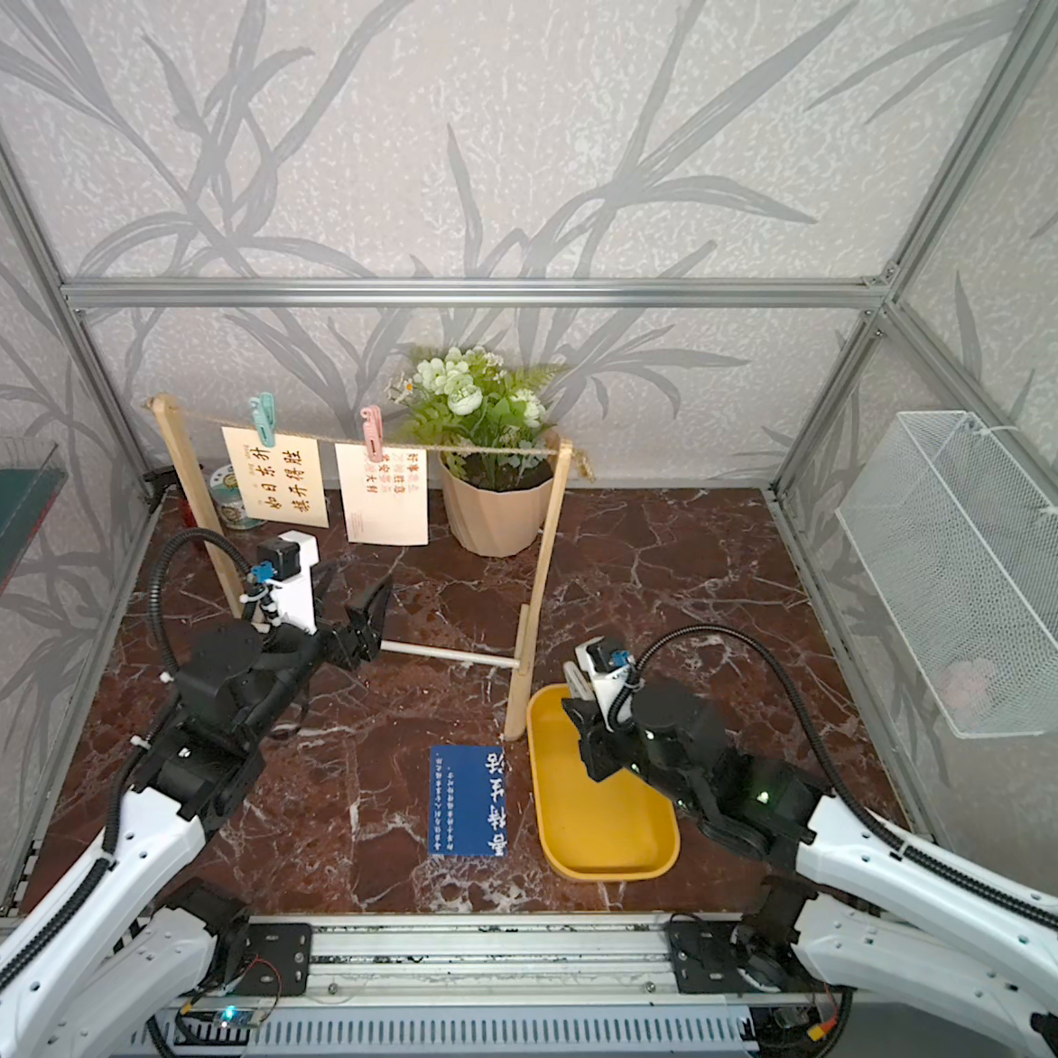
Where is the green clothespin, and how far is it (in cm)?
(264, 413), 65.2 cm
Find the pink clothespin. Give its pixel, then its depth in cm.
(372, 419), 63.2 cm
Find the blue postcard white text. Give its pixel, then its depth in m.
(468, 784), 0.879 m
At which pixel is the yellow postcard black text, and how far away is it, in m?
(283, 481), 0.737 m
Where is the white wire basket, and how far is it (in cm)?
(1032, 627), 61.6 cm
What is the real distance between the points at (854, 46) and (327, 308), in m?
0.721
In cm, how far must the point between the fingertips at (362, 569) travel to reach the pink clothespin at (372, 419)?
16.3
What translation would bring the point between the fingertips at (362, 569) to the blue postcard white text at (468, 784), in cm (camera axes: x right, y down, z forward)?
12.0, 29.1, 17.5
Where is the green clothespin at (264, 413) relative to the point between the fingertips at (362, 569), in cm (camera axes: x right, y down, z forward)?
-9.0, -15.4, -5.2
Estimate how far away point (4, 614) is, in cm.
87.0
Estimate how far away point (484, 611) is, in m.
1.054
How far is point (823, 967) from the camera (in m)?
0.611
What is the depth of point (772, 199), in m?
0.888
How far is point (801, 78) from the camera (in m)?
0.783
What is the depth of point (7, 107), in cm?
79.4
